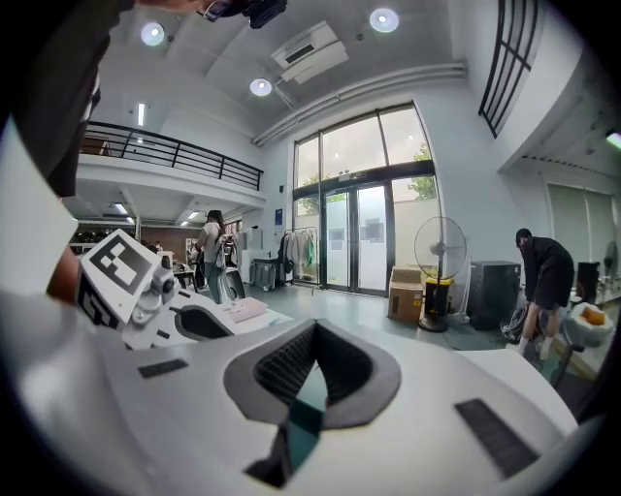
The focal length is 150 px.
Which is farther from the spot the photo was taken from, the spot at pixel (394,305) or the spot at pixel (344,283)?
The spot at pixel (344,283).

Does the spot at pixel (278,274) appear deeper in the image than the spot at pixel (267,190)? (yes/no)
No.

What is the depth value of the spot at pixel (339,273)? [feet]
11.3 ft.

